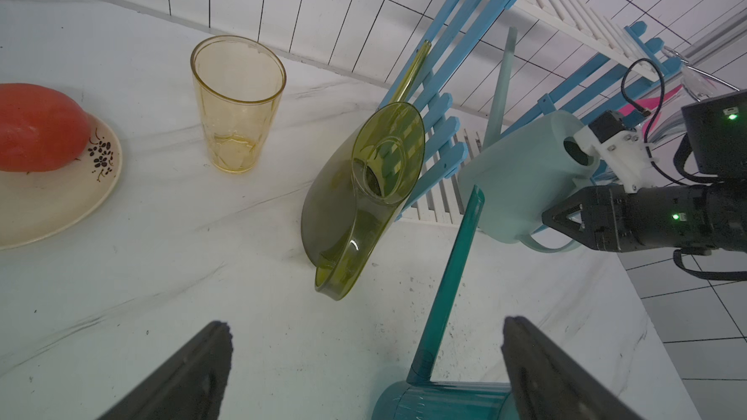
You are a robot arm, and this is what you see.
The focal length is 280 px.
- In this image, how far are the gripper's fingertips from the yellow tumbler? Reply in plain English.
- 211 millimeters from the fingertips.
- how far left or right do the fingers have to go to be in line with the red ball
Reply in plain English.
- 278 millimeters to the left or so.
- Would the gripper have to move left or right to meet the bowl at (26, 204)? Reply in plain English.
- Left, that's it.
- Suppose you drive the end effector forward by 80 millimeters. Would you still come up short of the bowl?
- yes
